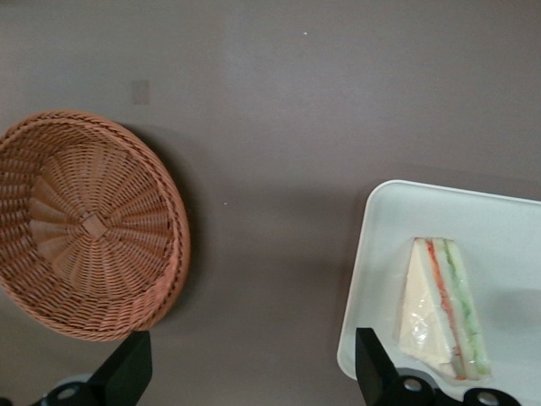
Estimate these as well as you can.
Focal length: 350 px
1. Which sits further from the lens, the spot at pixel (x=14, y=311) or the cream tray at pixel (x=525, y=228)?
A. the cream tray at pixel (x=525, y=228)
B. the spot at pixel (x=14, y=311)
B
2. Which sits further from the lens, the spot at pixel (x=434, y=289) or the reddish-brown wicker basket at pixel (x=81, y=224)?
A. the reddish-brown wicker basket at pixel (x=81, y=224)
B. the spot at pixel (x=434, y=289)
A
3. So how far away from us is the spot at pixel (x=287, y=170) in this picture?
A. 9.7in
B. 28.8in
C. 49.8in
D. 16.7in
D
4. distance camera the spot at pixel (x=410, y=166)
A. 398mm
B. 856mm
A
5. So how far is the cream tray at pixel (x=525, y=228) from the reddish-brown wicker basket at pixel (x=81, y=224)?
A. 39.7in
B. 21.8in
B
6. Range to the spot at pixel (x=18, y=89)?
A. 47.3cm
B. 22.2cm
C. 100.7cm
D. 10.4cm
A
